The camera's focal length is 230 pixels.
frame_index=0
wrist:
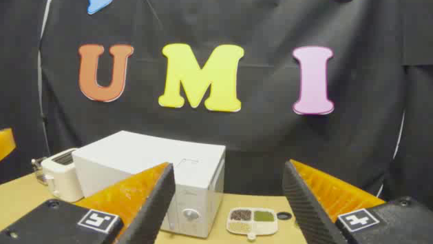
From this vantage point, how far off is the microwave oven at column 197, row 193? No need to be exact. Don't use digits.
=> fifty centimetres
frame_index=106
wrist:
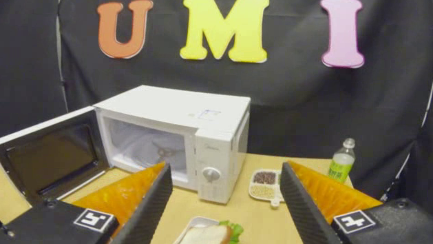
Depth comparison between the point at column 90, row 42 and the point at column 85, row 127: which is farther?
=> the point at column 90, row 42
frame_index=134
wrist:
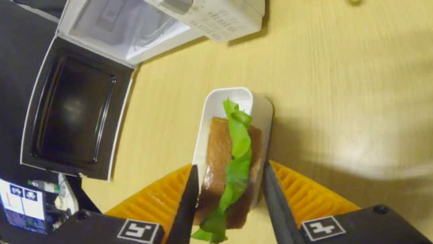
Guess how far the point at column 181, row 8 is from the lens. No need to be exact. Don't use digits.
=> twenty-two centimetres
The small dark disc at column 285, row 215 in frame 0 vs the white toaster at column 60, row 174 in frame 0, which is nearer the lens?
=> the white toaster
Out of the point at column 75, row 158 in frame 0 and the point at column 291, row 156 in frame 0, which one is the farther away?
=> the point at column 291, row 156 in frame 0
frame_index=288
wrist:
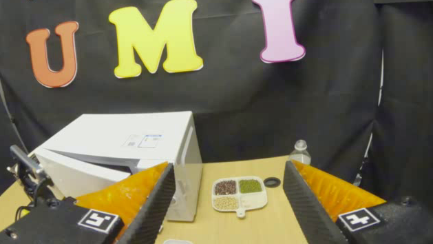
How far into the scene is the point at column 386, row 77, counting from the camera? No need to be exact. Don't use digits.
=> seventy centimetres
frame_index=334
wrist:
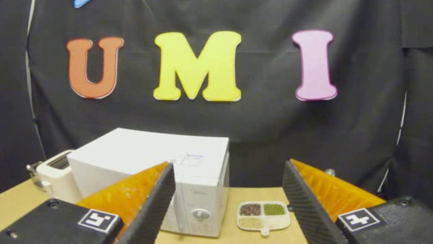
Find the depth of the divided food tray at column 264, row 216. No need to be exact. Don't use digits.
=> sixty-two centimetres
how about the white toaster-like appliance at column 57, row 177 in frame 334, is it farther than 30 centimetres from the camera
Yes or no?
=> yes
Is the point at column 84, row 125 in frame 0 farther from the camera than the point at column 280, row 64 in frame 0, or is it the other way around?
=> the point at column 84, row 125 in frame 0
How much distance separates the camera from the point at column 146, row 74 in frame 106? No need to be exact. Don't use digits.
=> ninety-four centimetres
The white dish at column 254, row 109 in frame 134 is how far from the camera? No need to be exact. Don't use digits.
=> twenty-one centimetres
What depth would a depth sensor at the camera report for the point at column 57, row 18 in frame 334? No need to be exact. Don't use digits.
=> eighty-one centimetres
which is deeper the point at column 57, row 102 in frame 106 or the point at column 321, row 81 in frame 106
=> the point at column 57, row 102 in frame 106
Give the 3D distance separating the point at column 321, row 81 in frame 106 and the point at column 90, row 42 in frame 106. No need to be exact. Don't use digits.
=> one hundred twelve centimetres
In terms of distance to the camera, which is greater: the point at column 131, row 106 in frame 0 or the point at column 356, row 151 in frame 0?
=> the point at column 131, row 106 in frame 0
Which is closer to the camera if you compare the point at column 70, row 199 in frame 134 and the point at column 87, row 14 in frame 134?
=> the point at column 87, row 14 in frame 134
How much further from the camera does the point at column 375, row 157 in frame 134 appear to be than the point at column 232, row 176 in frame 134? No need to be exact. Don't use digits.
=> four centimetres
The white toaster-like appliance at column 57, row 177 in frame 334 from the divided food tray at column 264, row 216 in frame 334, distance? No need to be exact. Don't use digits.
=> sixty-two centimetres
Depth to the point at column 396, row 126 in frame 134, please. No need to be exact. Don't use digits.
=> fifteen centimetres
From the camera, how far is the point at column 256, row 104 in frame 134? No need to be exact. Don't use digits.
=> twenty-two centimetres
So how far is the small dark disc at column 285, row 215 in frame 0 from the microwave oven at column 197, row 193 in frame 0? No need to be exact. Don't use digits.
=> thirty-seven centimetres
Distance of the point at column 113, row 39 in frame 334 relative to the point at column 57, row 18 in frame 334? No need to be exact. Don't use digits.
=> forty-two centimetres
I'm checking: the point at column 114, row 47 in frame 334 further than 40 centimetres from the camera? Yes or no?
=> yes
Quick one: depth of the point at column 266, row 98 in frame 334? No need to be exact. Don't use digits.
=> eighty-two centimetres
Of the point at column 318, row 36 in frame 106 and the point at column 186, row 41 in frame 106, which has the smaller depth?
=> the point at column 318, row 36 in frame 106
